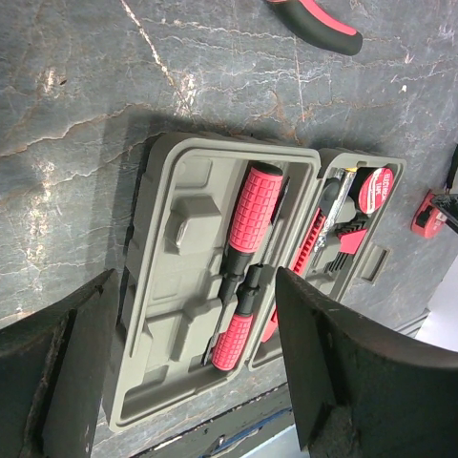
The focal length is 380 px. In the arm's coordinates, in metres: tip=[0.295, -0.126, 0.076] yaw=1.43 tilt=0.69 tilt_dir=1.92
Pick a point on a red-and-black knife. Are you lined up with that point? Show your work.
Red-and-black knife: at (306, 19)
Spot straight below the gripper: (135, 225)
Gap right in the image ~ 0.104 m
Gap up in the image ~ 0.085 m
Image right, in the arm's axes = (cos(yaw), sin(yaw)) = (cos(1.43), sin(1.43)) = (0.140, 0.990)
Image up, in the arm's axes = (-sin(yaw), cos(yaw)) = (-0.990, 0.140)
Move = gap right * image right + gap up * image up = 0.104 * (0.140, 0.990) + 0.085 * (-0.990, 0.140) = (-0.070, 0.115) m
Target = tip + move = (0.295, -0.126) + (-0.070, 0.115) = (0.225, -0.011) m
Length of the move = sqrt((-0.070)**2 + 0.115**2) = 0.135 m
Lined up (within 0.02 m)? 0.135 >= 0.02, so no
